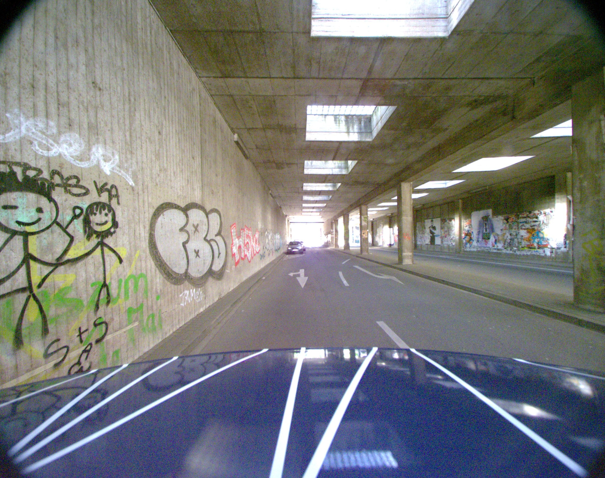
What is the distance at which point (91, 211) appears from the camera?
2177 mm

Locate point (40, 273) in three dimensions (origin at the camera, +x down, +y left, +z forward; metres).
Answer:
(0.26, 2.15, 1.73)

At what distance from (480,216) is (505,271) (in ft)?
27.5

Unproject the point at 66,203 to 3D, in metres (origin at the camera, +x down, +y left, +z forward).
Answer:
(-0.34, 2.15, 1.92)

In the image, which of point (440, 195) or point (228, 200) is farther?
point (440, 195)

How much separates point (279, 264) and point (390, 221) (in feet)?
76.2

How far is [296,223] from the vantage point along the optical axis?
151 feet

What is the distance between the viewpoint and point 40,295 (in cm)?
173

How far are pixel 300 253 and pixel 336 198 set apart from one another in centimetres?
892

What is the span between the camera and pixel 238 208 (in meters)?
7.23

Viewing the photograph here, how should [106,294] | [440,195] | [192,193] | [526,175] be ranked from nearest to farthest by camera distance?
1. [106,294]
2. [192,193]
3. [526,175]
4. [440,195]

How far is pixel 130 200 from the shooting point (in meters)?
2.68

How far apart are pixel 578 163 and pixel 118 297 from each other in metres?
7.43

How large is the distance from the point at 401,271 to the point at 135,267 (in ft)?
30.9

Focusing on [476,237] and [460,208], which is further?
[460,208]

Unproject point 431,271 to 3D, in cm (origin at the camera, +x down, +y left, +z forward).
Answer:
(129, -550, 913)

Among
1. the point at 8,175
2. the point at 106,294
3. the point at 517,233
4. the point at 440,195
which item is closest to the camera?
the point at 8,175

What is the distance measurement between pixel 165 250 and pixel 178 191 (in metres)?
1.09

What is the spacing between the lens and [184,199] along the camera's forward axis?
3.93 m

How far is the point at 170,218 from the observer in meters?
3.44

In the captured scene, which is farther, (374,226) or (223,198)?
(374,226)

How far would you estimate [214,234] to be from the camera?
5.25 m

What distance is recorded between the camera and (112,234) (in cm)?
240
